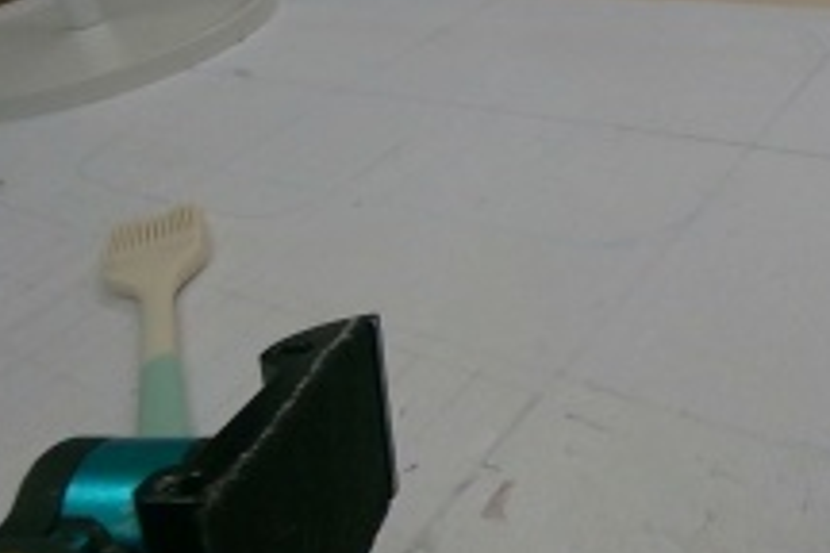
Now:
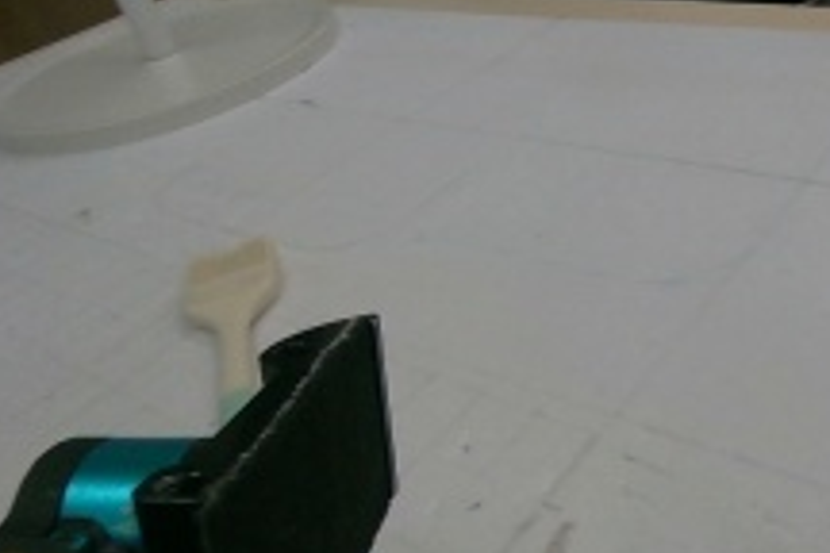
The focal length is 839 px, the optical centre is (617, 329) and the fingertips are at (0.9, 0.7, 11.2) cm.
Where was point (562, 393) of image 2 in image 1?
[503, 354]
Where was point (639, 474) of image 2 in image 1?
[582, 432]
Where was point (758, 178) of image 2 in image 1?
[705, 143]
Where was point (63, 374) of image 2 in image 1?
out of view
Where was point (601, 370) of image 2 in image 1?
[543, 331]
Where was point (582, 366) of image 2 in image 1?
[523, 327]
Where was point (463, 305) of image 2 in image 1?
[400, 269]
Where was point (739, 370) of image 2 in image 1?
[685, 328]
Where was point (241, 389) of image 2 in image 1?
[167, 358]
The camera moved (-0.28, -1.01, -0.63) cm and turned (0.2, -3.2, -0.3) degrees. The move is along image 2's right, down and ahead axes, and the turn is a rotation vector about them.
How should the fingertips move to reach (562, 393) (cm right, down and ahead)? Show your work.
Match in image 1: (503, 354)
Lens distortion: small
Without the rotation = (503, 354) rotated by (-0.2, 3.2, 0.3) degrees = (550, 356)
Disparity in y = 356 − 393 = -37 px
Pixels from centre = 356 − 329 = 27 px
Depth = (focal length × move down − pixels from centre × move ahead) / disparity = (839 × (-1.01) − 27 × (-0.63)) / (-37) = (-847.39 − (-17.01)) / (-37) = -830.38 / (-37) = 22.4 cm
Right of the camera = (x − centre x) × depth / focal length = (562 − 617) × 22.4 / 839 = -1.5 cm
Down from the camera = (y − centre y) × depth / focal length = (393 − 329) × 22.4 / 839 = 1.7 cm
Offset = (right, down, depth) − fingertips = (-1.5, 1.7, 22.4) − (0.9, 0.7, 11.2) = (-2.4, 1.0, 11.2) cm
If I closed now, would that point be between the fingertips? no
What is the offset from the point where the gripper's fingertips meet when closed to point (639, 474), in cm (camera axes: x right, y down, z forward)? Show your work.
Match in image 1: (582, 432)
Lens distortion: small
Without the rotation = (582, 432) rotated by (-0.2, 3.2, 0.3) degrees = (628, 435)
Disparity in y = 435 − 474 = -39 px
Pixels from centre = 435 − 329 = 106 px
Depth = (focal length × move down − pixels from centre × move ahead) / disparity = (839 × (-1.01) − 106 × (-0.63)) / (-39) = (-847.39 − (-66.78)) / (-39) = -780.61 / (-39) = 20.0 cm
Right of the camera = (x − centre x) × depth / focal length = (639 − 617) × 20.0 / 839 = 0.5 cm
Down from the camera = (y − centre y) × depth / focal length = (474 − 329) × 20.0 / 839 = 3.5 cm
Offset = (right, down, depth) − fingertips = (0.5, 3.5, 20.0) − (0.9, 0.7, 11.2) = (-0.4, 2.8, 8.8) cm
If I closed now, would that point be between the fingertips? no
